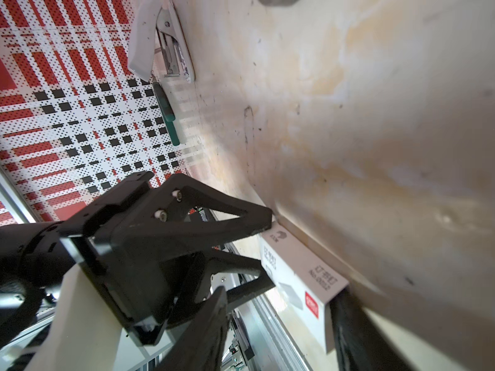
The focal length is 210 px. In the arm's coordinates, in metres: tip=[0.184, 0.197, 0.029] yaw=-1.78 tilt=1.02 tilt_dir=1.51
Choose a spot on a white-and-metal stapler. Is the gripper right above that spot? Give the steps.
White-and-metal stapler: at (166, 42)
Where the gripper would land: (296, 286)
Error right in the picture ≈ -0.197 m
Error up in the picture ≈ 0.088 m
Picture right, in the arm's axes = (cos(yaw), sin(yaw)) = (cos(-1.78), sin(-1.78)) = (-0.208, -0.978)
Picture up, in the arm's axes = (-sin(yaw), cos(yaw)) = (0.978, -0.208)
Move = error right × picture right + error up × picture up = -0.197 × (-0.208, -0.978) + 0.088 × (0.978, -0.208) = (0.127, 0.174) m
Goal = tip + move = (0.184, 0.197) + (0.127, 0.174) = (0.311, 0.371) m
Distance to move = √(0.127² + 0.174²) = 0.215 m
Lined up (within 0.02 m)? 0.215 ≥ 0.02, so no
